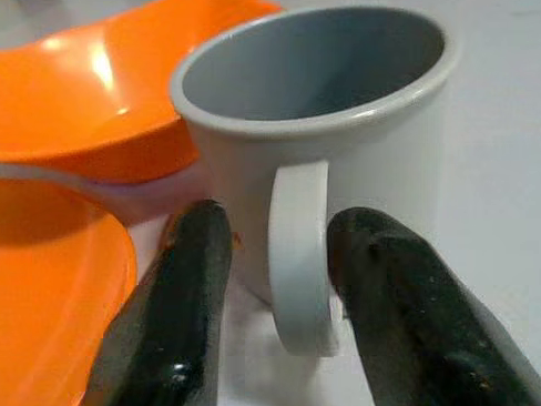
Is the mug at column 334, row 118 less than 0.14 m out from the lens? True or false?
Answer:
True.
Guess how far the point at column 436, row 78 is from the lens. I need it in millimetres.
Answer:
Around 112 mm.
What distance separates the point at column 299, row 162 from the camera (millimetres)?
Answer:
Around 110 mm.
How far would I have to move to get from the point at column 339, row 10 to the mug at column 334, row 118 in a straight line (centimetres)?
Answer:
Around 7.7 cm.
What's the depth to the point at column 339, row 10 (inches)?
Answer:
Around 6.4 in.
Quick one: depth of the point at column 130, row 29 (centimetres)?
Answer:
Around 28.1 cm.
